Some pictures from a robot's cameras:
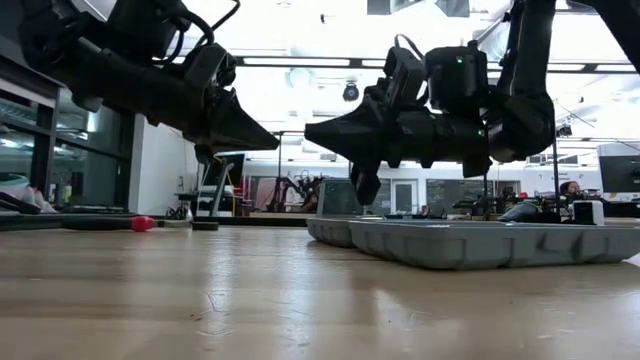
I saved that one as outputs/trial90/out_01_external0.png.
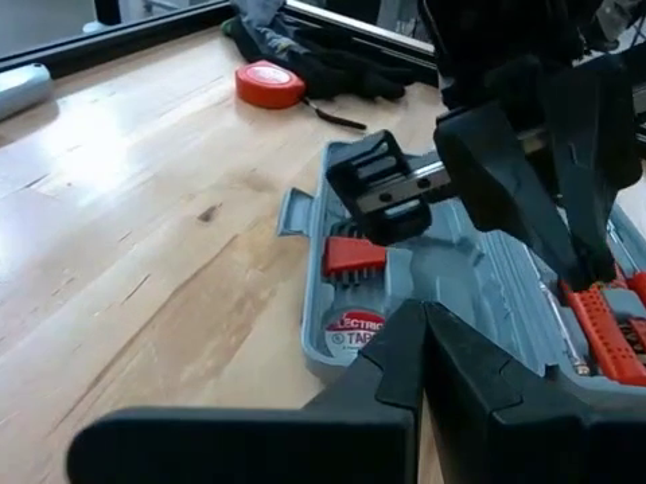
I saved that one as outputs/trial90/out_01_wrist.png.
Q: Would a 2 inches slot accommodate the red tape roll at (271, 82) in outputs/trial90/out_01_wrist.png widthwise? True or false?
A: false
